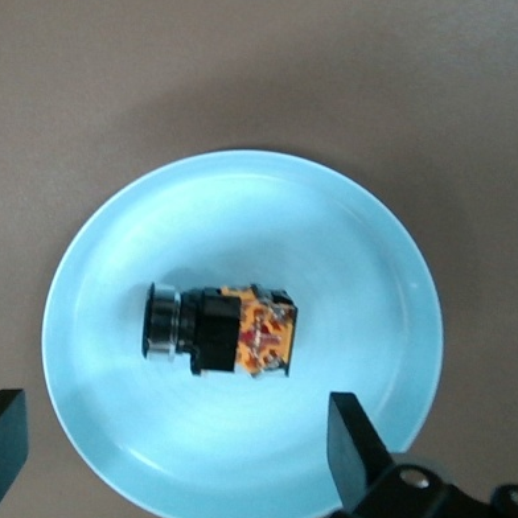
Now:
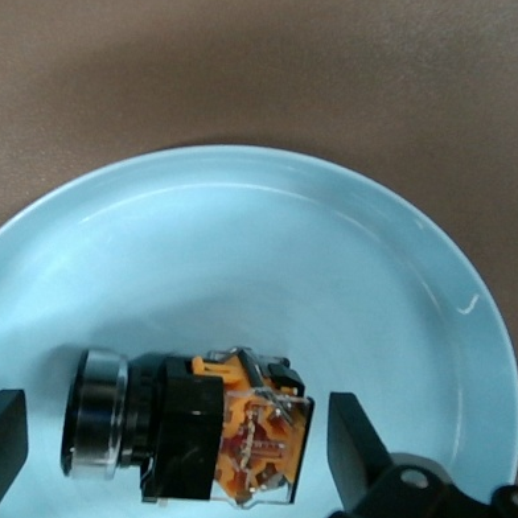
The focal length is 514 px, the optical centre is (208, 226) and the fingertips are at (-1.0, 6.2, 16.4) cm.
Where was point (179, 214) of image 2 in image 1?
[210, 196]
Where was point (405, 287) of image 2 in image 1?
[361, 241]
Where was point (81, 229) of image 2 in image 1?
[148, 208]
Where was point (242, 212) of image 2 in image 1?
[251, 193]
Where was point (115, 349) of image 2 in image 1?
[171, 285]
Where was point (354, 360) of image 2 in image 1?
[330, 290]
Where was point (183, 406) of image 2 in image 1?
[215, 312]
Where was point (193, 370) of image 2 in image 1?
[221, 293]
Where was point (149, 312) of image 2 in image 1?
[193, 260]
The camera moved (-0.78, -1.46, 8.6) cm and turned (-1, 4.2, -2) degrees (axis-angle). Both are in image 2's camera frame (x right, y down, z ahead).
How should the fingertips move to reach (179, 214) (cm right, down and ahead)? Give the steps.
Same point in image 1: (210, 196)
Lens distortion: small
With the camera's turn undone = (210, 196) rotated by (1, -4.2, 2) degrees = (173, 186)
Parallax in y = 186 - 214 = -28 px
Pixels from centre = 186 - 226 = -40 px
Depth = (focal length * move down - pixels from centre * move ahead) / parallax = (514 * (-1.46) - (-40) * 8.6) / (-28) = (-750.44 - (-344)) / (-28) = -406.44 / (-28) = 14.5 cm
Right of the camera = (x - centre x) * depth / focal length = (179 - 208) * 14.5 / 514 = -0.8 cm
Down from the camera = (y - centre y) * depth / focal length = (214 - 226) * 14.5 / 514 = -0.3 cm
Offset = (right, down, depth) - fingertips = (-0.8, -0.3, 14.5) - (-1.0, 6.2, 16.4) = (0.2, -6.5, -1.9) cm
Would the fingertips close on that exact spot? no
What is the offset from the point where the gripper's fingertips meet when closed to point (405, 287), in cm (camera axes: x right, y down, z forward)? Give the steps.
Same point in image 1: (361, 241)
Lens distortion: small
With the camera's turn undone = (361, 241) rotated by (1, -4.2, 2) degrees = (320, 236)
Parallax in x = 320 - 405 = -85 px
Pixels from centre = 320 - 208 = 112 px
Depth = (focal length * move right - pixels from centre * move ahead) / parallax = (514 * (-0.78) - 112 * 8.6) / (-85) = (-400.92 - 963.2) / (-85) = -1364.12 / (-85) = 16.0 cm
Right of the camera = (x - centre x) * depth / focal length = (405 - 208) * 16.0 / 514 = 6.1 cm
Down from the camera = (y - centre y) * depth / focal length = (287 - 226) * 16.0 / 514 = 1.9 cm
Offset = (right, down, depth) - fingertips = (6.1, 1.9, 16.0) - (-1.0, 6.2, 16.4) = (7.1, -4.3, -0.4) cm
Would the fingertips close on that exact spot? no
